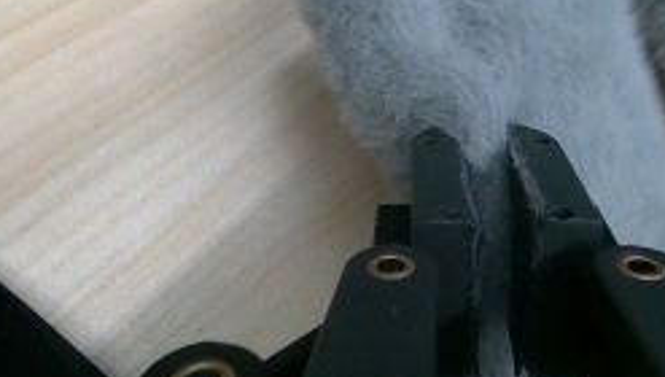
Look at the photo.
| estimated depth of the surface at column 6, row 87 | 15.3 cm |
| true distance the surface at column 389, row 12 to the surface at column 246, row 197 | 5.9 cm |
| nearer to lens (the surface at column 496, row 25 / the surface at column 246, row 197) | the surface at column 496, row 25 |
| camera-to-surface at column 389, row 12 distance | 11.8 cm |
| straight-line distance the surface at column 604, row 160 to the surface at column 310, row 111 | 7.7 cm |
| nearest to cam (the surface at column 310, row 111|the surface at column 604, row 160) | the surface at column 604, row 160 |
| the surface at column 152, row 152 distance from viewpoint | 15.0 cm |
